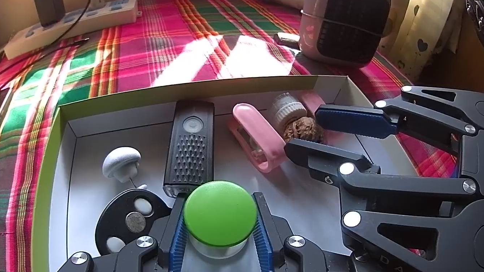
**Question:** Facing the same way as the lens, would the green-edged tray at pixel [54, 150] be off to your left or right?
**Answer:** left

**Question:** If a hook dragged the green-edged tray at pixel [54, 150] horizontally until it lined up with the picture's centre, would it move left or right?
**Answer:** right

